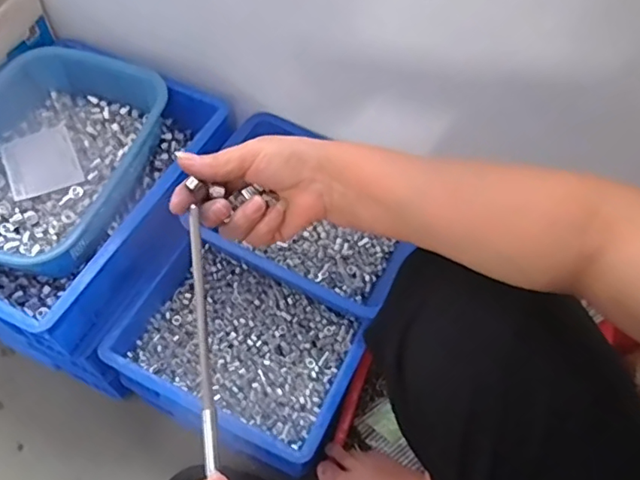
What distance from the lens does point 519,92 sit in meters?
0.642

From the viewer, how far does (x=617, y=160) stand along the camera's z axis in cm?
63.9

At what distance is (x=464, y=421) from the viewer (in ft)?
1.375

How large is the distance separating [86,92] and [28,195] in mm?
202

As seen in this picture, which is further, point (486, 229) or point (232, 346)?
point (232, 346)

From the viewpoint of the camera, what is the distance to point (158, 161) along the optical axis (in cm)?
82.1

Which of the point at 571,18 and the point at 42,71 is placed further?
the point at 42,71

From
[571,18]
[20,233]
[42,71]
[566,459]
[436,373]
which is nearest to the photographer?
[566,459]

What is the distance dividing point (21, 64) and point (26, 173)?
161mm

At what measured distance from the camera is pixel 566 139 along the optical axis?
65.5cm

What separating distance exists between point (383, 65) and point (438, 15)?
0.322ft

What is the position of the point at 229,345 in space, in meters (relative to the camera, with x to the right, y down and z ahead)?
(-0.126, 0.148, 0.774)

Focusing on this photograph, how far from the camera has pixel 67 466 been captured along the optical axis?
80.2 centimetres

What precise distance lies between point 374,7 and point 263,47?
168 mm

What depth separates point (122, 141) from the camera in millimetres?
787

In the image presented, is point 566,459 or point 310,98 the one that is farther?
point 310,98

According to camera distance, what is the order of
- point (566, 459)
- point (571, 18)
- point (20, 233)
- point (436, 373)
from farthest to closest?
point (20, 233) > point (571, 18) > point (436, 373) > point (566, 459)

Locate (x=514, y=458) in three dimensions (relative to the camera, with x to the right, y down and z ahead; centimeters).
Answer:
(13.8, 15.5, 39.2)

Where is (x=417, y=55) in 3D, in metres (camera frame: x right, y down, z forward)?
(0.115, -0.217, 0.660)

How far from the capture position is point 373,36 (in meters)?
0.664

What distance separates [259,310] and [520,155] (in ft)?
1.338

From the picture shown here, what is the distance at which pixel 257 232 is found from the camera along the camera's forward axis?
0.436 meters

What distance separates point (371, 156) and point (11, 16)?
2.118 feet
